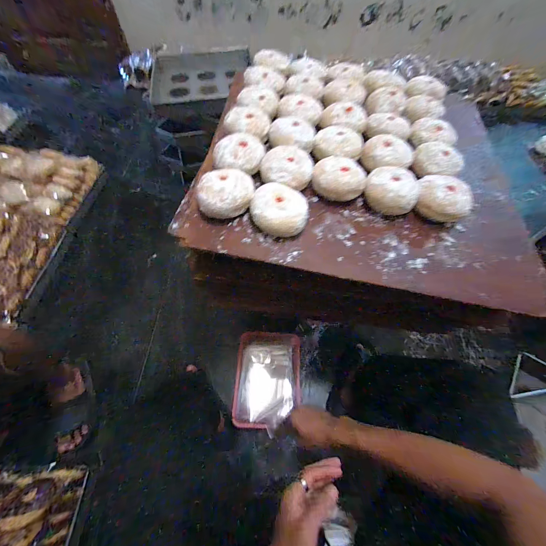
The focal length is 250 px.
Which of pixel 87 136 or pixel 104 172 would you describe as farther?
pixel 87 136

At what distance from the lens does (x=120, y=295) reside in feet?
3.889

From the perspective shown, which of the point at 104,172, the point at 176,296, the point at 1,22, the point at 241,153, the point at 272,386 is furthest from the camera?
the point at 1,22

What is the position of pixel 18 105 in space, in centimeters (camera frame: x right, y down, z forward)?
(-148.9, -97.8, 146.0)

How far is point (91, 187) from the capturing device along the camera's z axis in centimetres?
120.0

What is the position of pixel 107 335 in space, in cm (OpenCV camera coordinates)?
(-72.0, 27.2, 108.6)

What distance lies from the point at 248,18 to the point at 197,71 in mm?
905

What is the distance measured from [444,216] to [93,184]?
57.01 inches

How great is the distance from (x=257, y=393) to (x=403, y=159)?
2.365 feet

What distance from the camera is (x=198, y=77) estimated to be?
3.557 feet

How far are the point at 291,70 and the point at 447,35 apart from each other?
1.784 metres

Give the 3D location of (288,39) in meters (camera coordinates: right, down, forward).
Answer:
(0.105, -1.555, 1.661)

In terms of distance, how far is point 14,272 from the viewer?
0.884 meters

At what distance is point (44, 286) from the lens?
96.8 centimetres

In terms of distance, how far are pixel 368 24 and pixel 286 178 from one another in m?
1.999

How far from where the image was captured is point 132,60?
1638 millimetres

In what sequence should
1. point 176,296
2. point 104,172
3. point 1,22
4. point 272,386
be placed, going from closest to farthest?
point 272,386 < point 176,296 < point 104,172 < point 1,22

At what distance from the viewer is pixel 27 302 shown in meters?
0.913

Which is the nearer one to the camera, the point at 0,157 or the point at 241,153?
the point at 241,153

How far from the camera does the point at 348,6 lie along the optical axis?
5.157 feet

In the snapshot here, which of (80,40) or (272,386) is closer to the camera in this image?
(272,386)

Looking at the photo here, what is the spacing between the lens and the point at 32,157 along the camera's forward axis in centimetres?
110.9

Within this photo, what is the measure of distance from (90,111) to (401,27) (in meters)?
2.045
